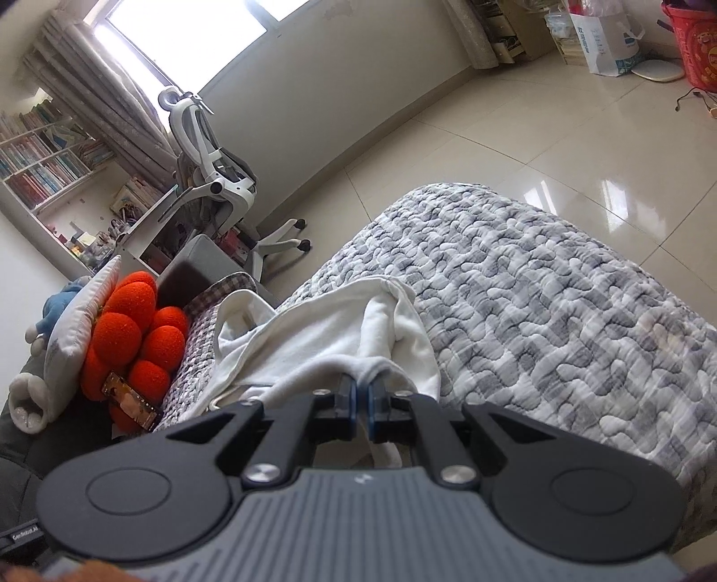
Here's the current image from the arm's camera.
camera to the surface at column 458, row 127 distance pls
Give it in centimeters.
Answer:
about 151.6 centimeters
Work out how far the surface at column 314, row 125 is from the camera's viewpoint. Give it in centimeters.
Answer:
about 200.6 centimeters
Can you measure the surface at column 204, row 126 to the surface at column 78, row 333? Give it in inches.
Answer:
about 48.6 inches
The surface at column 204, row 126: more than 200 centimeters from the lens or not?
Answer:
no
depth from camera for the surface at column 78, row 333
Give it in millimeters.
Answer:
about 556 millimeters
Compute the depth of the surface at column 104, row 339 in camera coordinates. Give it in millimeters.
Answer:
about 582 millimeters
